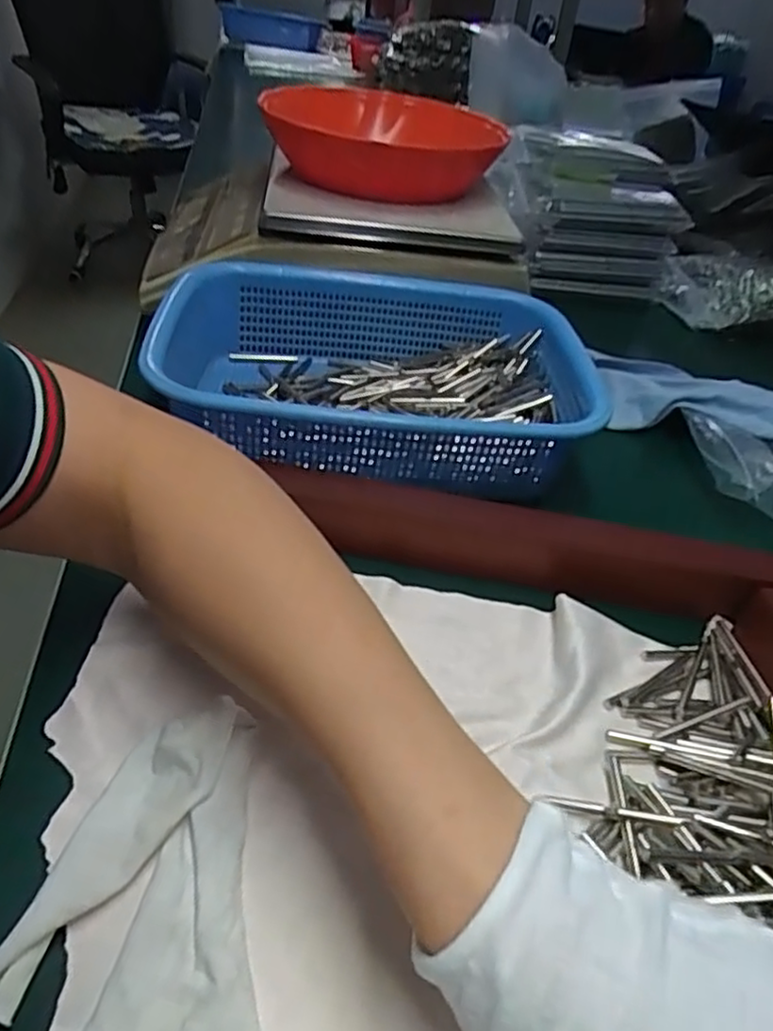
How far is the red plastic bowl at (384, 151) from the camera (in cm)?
59.7
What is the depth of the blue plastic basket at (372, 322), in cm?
47.9
